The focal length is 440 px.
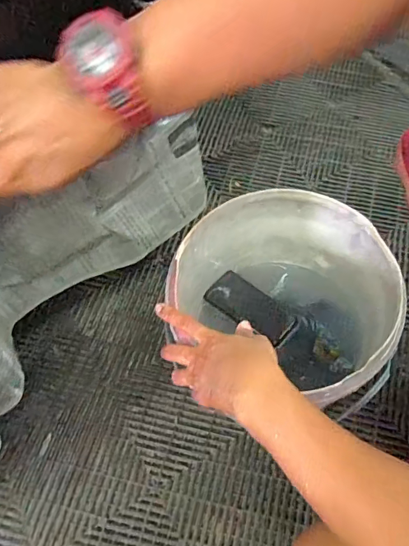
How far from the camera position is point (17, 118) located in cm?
32.8

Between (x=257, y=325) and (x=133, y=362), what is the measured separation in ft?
0.901

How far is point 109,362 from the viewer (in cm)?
83.9

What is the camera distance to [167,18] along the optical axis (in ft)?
0.983

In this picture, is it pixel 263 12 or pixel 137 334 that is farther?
pixel 137 334

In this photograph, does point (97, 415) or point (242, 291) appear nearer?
point (242, 291)

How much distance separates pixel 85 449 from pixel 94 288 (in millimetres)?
306

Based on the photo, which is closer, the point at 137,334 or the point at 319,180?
the point at 137,334

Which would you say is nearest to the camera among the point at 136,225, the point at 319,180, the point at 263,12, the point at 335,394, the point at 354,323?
the point at 263,12

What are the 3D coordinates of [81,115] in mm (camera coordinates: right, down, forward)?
(-84, -109, 329)

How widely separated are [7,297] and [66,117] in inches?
17.40

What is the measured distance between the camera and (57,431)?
773 mm

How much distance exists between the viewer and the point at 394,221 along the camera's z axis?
94.7 centimetres

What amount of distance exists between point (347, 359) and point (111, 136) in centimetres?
46.9

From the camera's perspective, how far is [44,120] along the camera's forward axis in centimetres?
32.8

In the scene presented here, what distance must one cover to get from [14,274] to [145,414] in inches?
12.48

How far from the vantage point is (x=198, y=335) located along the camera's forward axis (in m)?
0.496

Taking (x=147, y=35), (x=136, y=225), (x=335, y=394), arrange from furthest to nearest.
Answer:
1. (x=136, y=225)
2. (x=335, y=394)
3. (x=147, y=35)

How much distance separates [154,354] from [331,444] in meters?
0.517

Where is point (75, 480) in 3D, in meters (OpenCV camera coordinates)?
(-0.211, 0.345, 0.725)

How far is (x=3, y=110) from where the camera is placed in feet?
1.077

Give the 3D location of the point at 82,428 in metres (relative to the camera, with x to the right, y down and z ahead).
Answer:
(-0.211, 0.276, 0.777)

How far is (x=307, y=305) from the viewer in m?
0.688
